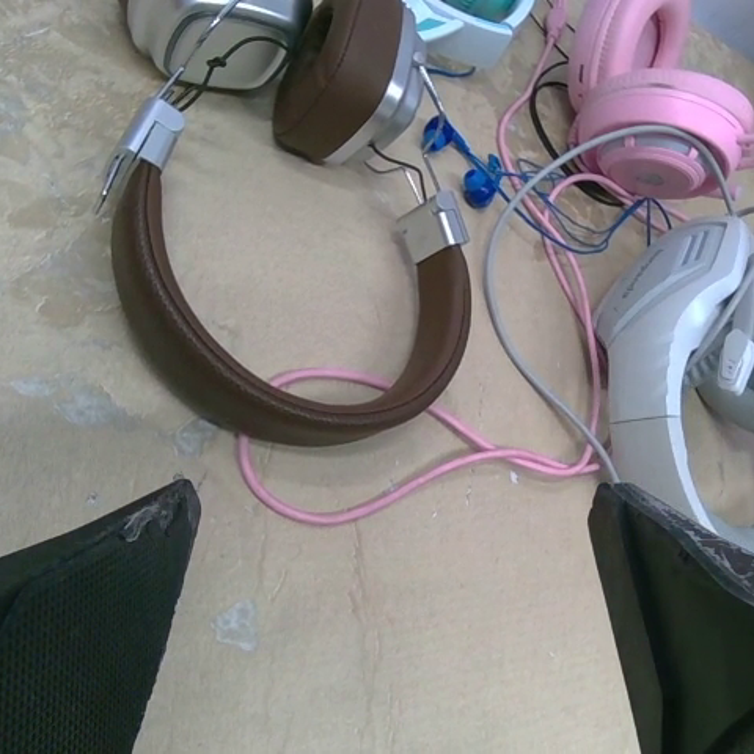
[request] Suppose an object were set at the exact midpoint of the pink headphones @ [630, 85] and the brown headphones @ [357, 47]. Would it show up right of the pink headphones @ [630, 85] in the image?
[reply] no
[request] Imagine a barrier running down the right edge of the frame. Which would be nearer to it sideways, the pink headphones @ [630, 85] or the brown headphones @ [357, 47]?
[reply] the pink headphones
